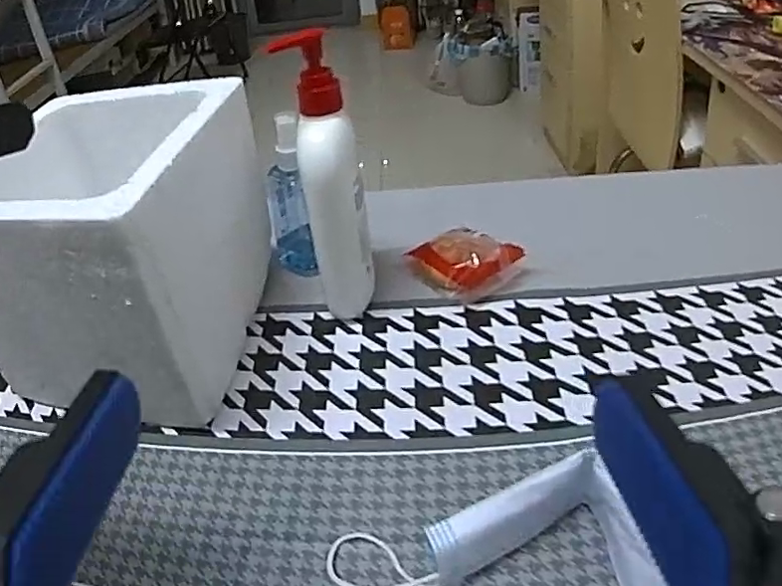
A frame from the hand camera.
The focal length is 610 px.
If you rotated this photo by 180 degrees, would the blue face mask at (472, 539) be the higher of the two, compared with the red snack packet at (466, 266)? yes
Subtracting the camera distance of the blue face mask from that of the red snack packet at (466, 266), is the result positive or negative? positive
If this photo were printed on thin paper, held up to a light and viewed from the back, on which side would the foam box at (117, 243) be: right or left? right
